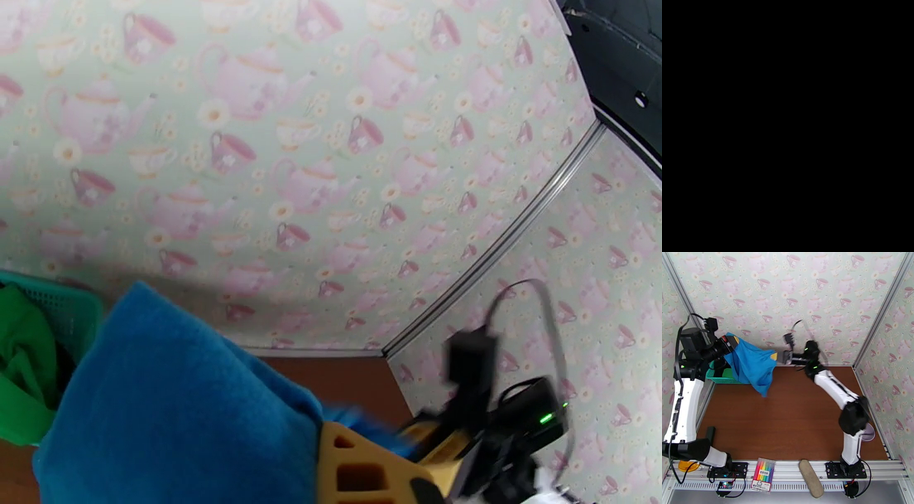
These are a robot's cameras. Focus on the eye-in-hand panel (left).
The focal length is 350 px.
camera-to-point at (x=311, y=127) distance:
43 centimetres
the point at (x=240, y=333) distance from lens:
71 centimetres
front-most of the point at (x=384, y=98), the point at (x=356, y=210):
The point at (x=384, y=98)
